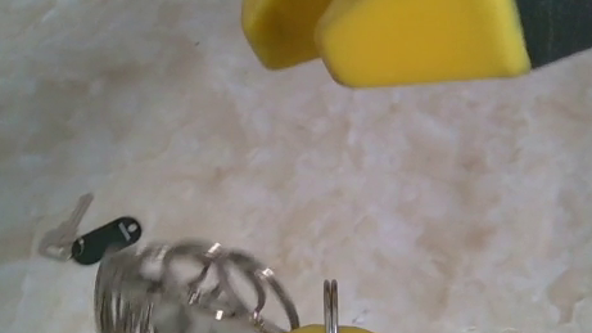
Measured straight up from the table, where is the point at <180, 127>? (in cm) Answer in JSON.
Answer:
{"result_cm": 0.0}
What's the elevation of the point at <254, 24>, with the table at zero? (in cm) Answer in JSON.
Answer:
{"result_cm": 26.2}
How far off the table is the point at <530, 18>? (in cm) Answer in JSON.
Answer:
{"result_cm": 29.1}
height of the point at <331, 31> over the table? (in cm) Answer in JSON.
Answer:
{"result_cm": 28.3}
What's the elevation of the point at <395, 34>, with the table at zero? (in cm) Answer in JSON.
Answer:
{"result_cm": 28.5}
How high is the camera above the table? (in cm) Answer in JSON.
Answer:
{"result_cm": 35.3}
